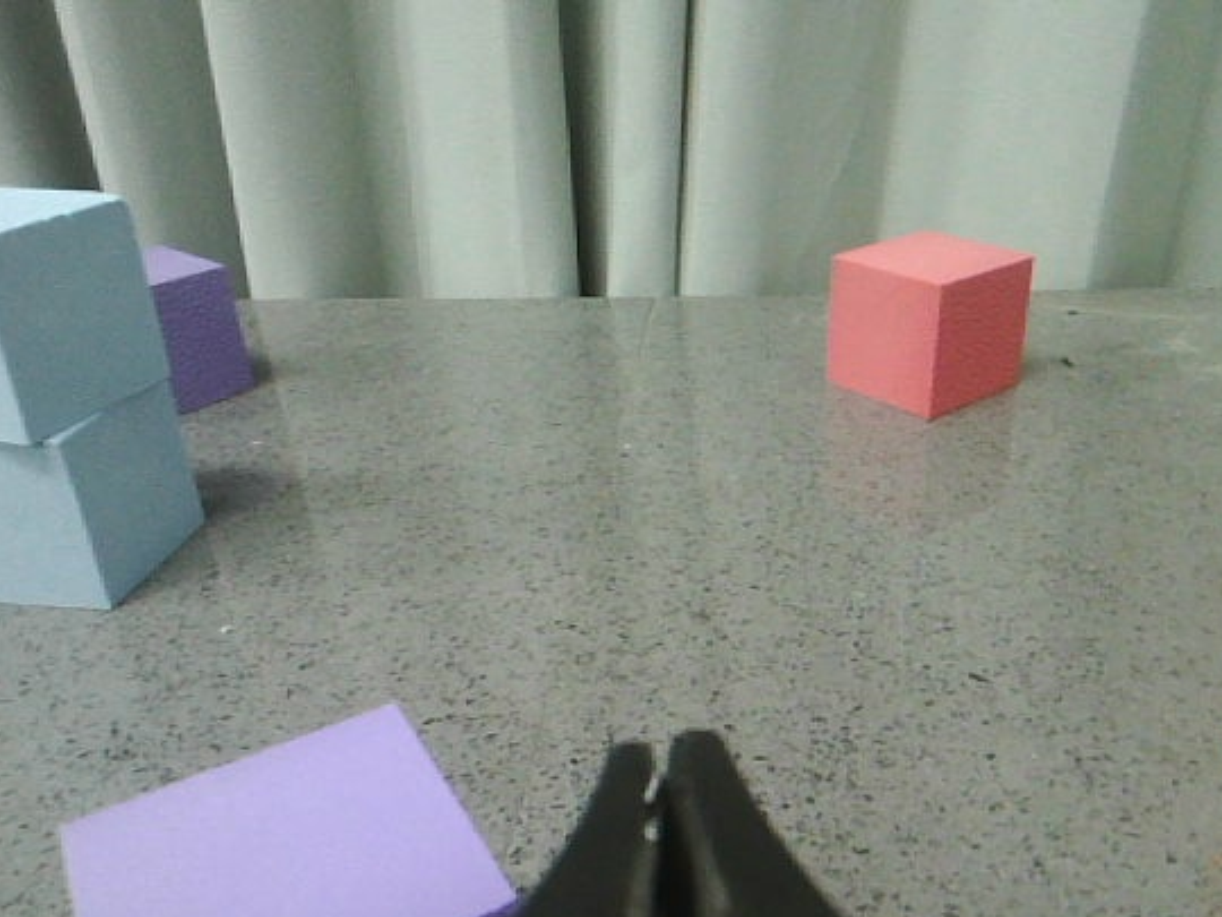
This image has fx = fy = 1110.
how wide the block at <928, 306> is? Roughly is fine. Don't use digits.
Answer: Eight centimetres
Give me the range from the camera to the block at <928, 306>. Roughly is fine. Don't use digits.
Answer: Forty-six centimetres
